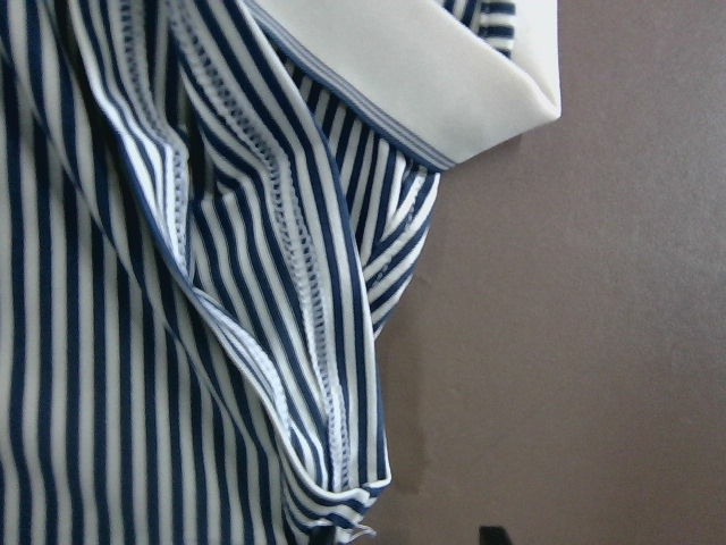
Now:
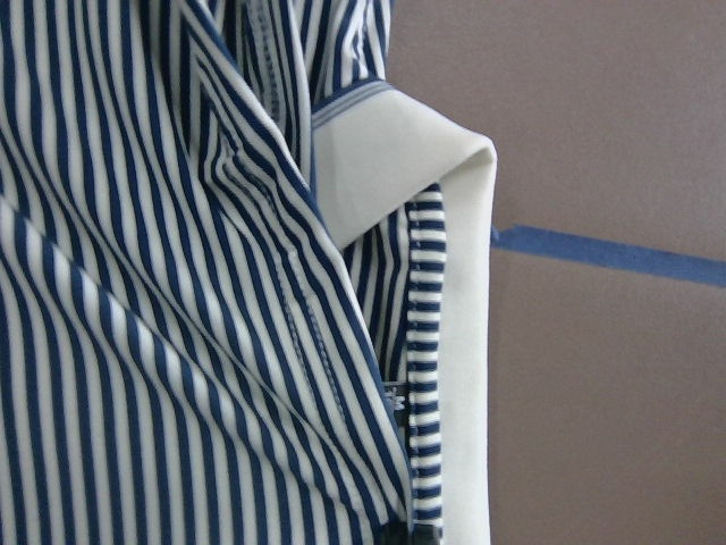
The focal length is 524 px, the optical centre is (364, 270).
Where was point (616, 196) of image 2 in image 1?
out of view
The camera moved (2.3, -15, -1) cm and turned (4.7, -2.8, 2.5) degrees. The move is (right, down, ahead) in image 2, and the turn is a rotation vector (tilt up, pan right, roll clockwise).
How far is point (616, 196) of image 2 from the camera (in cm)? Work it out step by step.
Same point in image 1: out of view, so can't triangulate
Estimated depth ≈ 19.9 cm
